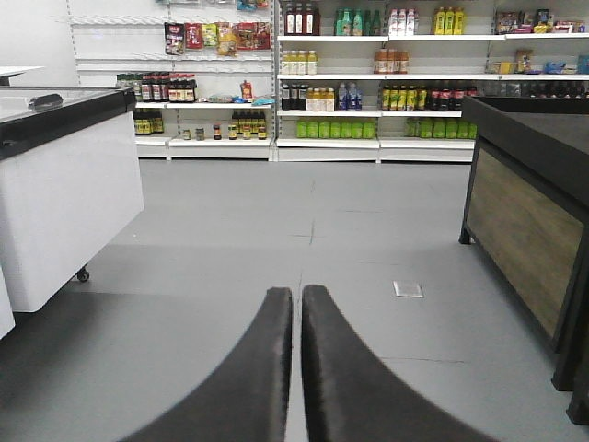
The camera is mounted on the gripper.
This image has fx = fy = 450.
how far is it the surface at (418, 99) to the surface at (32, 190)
About 10.9 feet
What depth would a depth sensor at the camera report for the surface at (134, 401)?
About 4.5 feet
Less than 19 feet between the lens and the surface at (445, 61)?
Yep
